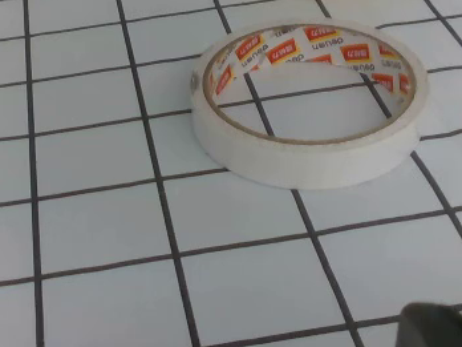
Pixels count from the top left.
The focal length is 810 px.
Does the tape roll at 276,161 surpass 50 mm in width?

yep

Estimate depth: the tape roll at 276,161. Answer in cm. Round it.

30

